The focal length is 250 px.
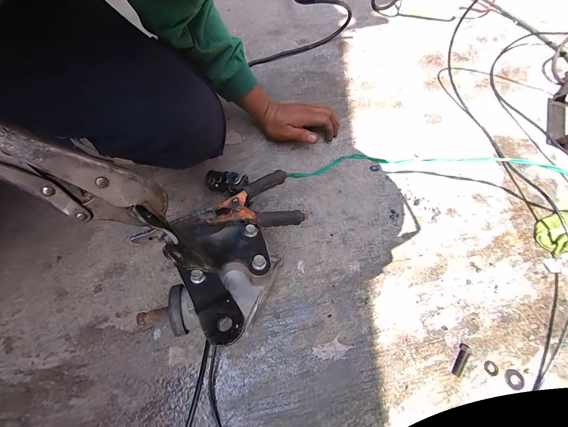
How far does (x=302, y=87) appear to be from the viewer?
57.3cm

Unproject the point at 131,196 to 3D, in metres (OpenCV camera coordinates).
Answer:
(-0.141, -0.015, 0.232)

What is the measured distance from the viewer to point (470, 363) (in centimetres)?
39.2

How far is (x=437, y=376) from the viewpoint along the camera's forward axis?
0.39 metres

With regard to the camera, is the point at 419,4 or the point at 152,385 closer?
the point at 152,385

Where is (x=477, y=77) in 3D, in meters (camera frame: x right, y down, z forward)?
(0.466, -0.327, 0.606)

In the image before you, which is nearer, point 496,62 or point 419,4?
point 496,62

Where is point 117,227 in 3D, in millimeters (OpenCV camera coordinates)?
(-298, 25, 450)

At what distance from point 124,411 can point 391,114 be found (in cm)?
71.4

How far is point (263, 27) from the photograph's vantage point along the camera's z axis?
2.147ft

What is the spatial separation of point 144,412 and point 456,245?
568 millimetres

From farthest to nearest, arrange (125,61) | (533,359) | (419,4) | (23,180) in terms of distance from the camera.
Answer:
(419,4) > (533,359) > (125,61) > (23,180)

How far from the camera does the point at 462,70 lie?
59.8 cm

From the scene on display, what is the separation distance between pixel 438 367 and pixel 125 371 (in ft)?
1.56

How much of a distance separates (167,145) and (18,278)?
0.36 meters

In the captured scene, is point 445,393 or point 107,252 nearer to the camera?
point 445,393

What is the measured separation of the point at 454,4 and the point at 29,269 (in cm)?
113.1

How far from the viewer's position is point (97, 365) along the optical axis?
0.38m

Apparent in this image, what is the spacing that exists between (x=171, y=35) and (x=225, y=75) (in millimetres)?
98

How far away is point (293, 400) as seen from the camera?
36.9 centimetres

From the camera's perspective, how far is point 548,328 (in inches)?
16.49

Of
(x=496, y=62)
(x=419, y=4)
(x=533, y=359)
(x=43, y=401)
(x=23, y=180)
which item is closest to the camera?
(x=23, y=180)

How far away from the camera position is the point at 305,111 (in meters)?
0.47
